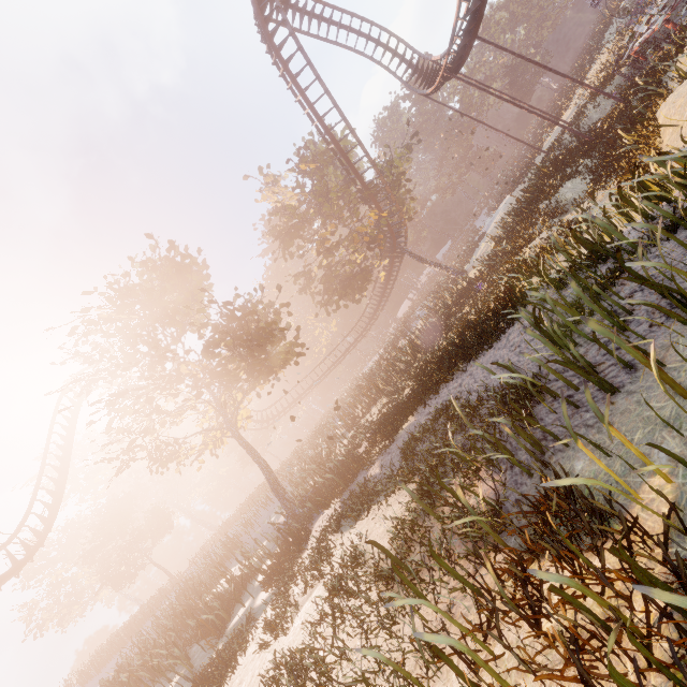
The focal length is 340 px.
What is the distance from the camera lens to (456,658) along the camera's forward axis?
139 inches

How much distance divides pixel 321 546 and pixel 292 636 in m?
2.51

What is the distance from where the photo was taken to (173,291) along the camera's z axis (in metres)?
17.8

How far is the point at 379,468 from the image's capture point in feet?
37.1

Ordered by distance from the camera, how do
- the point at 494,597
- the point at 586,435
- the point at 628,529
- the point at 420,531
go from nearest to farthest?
the point at 628,529 → the point at 494,597 → the point at 586,435 → the point at 420,531

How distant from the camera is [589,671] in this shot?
2.28 meters

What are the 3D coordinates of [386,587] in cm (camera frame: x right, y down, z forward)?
(70, 391, 550)

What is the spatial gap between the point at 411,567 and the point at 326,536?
18.5ft

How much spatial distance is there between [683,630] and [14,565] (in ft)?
91.8

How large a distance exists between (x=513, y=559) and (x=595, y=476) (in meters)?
1.21

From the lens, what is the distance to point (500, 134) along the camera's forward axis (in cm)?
7031

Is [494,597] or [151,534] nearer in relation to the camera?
[494,597]

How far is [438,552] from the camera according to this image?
514 cm

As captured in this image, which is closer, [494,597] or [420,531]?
[494,597]

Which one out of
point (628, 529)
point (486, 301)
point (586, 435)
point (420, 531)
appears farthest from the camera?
point (486, 301)

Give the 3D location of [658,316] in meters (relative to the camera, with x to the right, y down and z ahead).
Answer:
(4.04, -0.35, 4.41)

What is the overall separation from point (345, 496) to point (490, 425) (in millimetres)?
7723

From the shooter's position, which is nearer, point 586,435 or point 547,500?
point 547,500

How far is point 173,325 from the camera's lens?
18156mm

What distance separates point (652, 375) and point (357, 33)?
36199 millimetres

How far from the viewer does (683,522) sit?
242cm

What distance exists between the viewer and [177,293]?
19562mm

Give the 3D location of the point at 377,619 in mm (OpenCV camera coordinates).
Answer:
(479, 3913, 4863)
